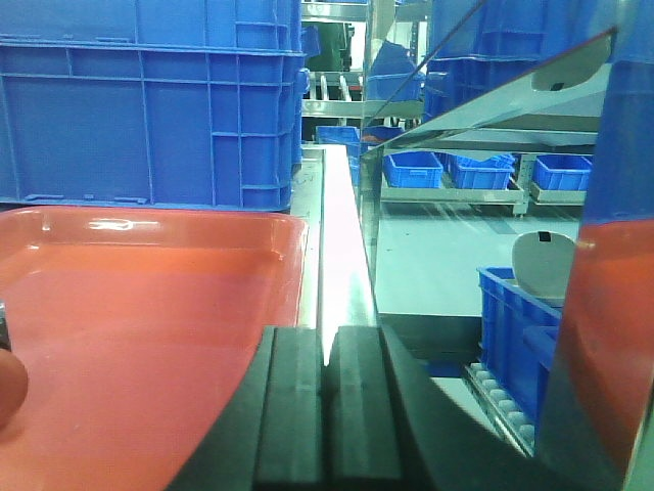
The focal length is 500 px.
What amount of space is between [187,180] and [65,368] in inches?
11.09

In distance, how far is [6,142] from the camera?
514mm

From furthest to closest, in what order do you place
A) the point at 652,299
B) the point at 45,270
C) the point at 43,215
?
the point at 43,215 → the point at 45,270 → the point at 652,299

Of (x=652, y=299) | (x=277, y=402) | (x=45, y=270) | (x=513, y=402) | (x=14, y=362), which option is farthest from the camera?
(x=513, y=402)

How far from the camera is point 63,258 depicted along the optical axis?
411 millimetres

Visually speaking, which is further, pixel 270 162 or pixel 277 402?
pixel 270 162

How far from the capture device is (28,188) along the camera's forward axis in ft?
1.740

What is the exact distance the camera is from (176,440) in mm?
226

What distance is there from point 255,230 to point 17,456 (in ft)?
0.825

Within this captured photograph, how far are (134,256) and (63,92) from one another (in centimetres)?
20.0

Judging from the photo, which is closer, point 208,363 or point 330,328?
point 208,363

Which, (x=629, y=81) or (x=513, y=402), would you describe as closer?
(x=629, y=81)

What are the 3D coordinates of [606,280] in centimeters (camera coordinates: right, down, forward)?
(11.9, 2.2, 21.6)

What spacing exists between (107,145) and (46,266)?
6.51 inches

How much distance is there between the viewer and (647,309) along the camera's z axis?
188 mm

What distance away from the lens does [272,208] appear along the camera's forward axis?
53.0 cm

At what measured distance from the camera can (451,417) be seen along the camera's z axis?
7.9 centimetres

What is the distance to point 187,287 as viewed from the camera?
0.369 metres

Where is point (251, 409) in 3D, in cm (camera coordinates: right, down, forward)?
(-1.2, 3.0, 8.4)

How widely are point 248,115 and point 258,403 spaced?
1.463ft

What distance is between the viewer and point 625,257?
199mm

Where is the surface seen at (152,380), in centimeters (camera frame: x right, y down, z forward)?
(-9.2, 8.0, 26.8)

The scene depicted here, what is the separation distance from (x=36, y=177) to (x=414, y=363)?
1.774ft
